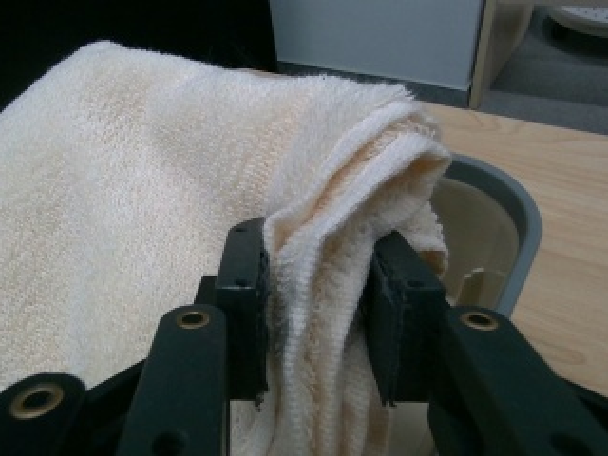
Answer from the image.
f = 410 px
### depth from camera for point [544, 285]
234 millimetres.

### How far is point [563, 133] from where the picture was taken?
318 millimetres.

### How far back from the lens is point [462, 284]?
204 millimetres.

### Point [576, 44] nearer to the lens than point [595, 177]?
No.

### I want to know how far point [143, 23] is from the camera.
1000 millimetres.

### Give the 3D distance separating point [434, 33] and point [595, 177].
1094 millimetres.

### Straight-line distance, point [576, 44] to point [563, 133]?
1536 millimetres.

### What distance is point [434, 33] from the camera at?
1222 millimetres.

